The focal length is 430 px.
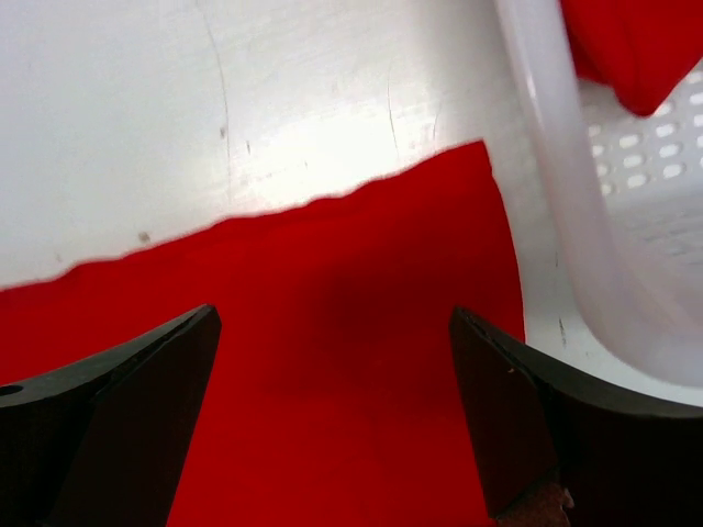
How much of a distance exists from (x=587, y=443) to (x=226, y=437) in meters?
0.226

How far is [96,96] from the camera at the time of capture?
227 millimetres

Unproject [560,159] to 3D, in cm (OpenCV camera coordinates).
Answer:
(5.3, -2.8, 10.9)

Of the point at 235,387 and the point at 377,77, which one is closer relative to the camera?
the point at 377,77

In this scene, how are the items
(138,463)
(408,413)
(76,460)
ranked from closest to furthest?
(76,460)
(138,463)
(408,413)

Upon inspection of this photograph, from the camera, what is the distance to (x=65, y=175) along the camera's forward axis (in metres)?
0.236

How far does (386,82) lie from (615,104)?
0.350ft

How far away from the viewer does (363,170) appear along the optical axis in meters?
0.217

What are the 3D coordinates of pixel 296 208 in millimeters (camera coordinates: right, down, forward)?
(-29, -32, 224)

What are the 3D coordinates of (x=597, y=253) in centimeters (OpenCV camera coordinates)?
(6.4, -0.4, 11.2)

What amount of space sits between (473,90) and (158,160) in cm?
16.6

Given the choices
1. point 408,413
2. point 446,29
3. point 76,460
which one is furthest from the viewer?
point 408,413

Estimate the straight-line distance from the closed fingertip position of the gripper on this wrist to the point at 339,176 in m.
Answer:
0.095

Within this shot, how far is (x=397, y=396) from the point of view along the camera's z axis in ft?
0.768

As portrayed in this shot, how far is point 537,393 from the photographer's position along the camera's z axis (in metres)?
0.082

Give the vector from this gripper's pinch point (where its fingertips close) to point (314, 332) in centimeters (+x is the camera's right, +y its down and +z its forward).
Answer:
(-1.4, 1.7, 8.4)

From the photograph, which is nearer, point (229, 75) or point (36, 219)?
point (229, 75)

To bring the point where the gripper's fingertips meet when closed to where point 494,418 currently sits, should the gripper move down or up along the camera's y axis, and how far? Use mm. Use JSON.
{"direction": "down", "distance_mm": 20}

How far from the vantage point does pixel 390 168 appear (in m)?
0.215

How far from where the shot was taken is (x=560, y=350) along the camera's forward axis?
22.1 centimetres

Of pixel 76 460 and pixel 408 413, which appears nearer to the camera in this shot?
pixel 76 460

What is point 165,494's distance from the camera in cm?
10.9

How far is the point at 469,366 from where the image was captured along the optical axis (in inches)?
5.10

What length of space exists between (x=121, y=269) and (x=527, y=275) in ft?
0.722

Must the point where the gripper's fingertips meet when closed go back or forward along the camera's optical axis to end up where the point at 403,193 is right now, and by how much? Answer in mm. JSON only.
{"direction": "forward", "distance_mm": 67}

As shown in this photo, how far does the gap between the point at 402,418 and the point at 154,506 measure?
155 millimetres

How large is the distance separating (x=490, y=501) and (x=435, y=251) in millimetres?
130
